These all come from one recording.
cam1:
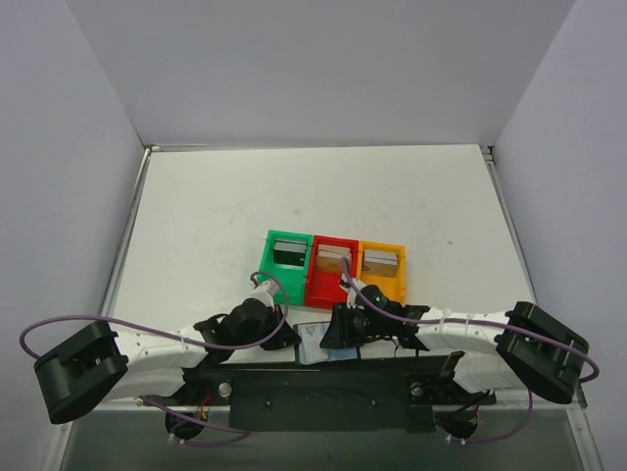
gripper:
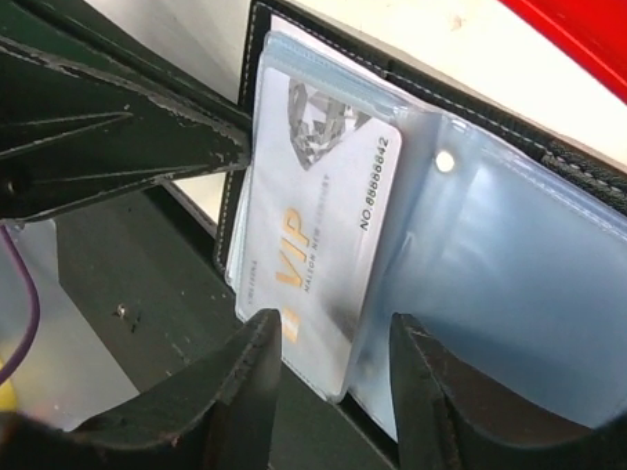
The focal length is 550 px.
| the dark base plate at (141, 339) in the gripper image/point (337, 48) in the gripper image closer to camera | point (337, 48) in the gripper image |
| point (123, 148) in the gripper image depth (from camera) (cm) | 16.9 |
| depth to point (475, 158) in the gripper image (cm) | 12.7 |
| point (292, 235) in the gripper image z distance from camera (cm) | 16.7 |
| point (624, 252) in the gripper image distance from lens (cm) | 10.8 |
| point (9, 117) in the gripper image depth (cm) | 16.0 |
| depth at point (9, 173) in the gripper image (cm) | 17.0 |
